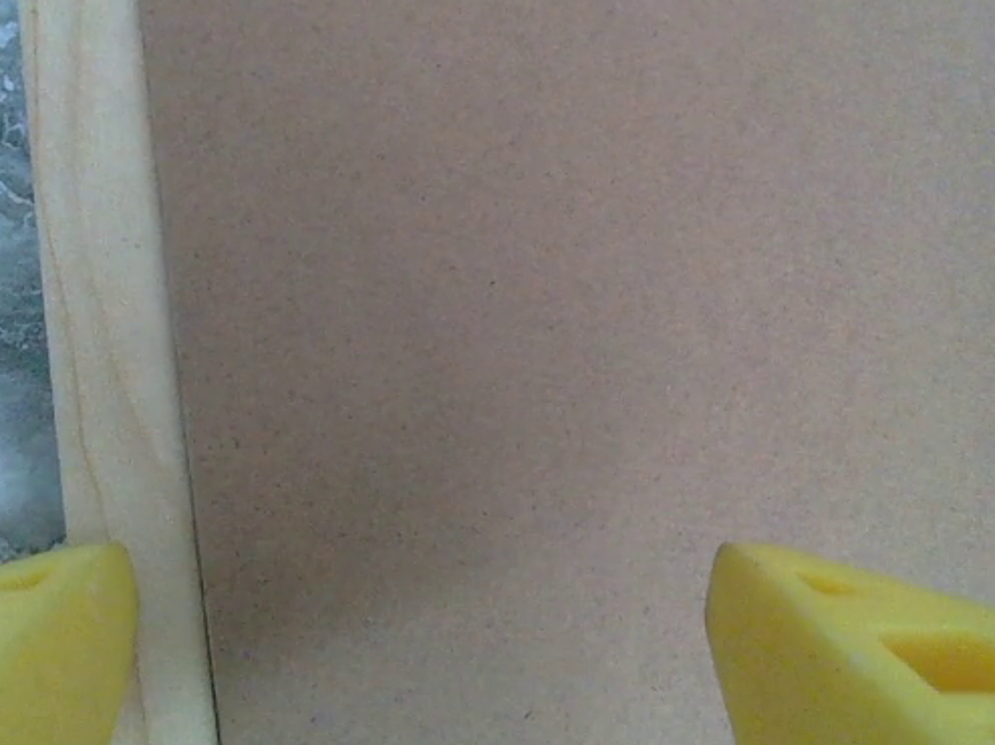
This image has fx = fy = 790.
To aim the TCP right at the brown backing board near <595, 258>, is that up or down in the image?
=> up
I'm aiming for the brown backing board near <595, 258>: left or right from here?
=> right
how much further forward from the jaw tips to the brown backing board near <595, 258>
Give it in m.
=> 0.059
